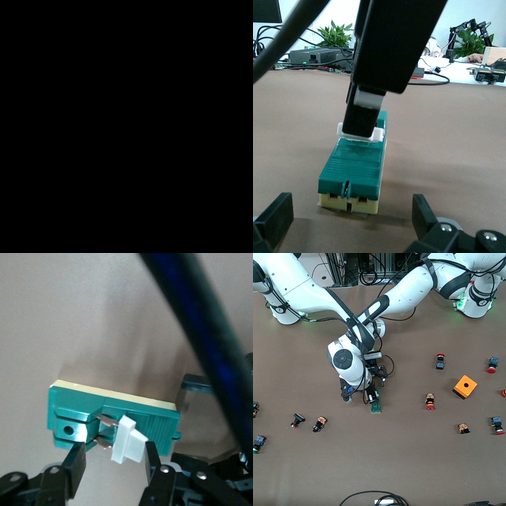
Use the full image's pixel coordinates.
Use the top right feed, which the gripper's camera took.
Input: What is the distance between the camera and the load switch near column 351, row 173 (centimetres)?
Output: 15.1 cm, roughly.
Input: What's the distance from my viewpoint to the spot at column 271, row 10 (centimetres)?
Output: Depth: 67.6 cm.
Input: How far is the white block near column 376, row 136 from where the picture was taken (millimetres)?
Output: It's roughly 169 mm from the lens.
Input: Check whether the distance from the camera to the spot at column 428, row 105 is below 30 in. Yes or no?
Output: yes
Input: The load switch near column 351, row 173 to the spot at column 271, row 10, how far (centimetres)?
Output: It's about 76.3 cm.
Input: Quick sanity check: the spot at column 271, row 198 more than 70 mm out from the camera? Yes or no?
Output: yes
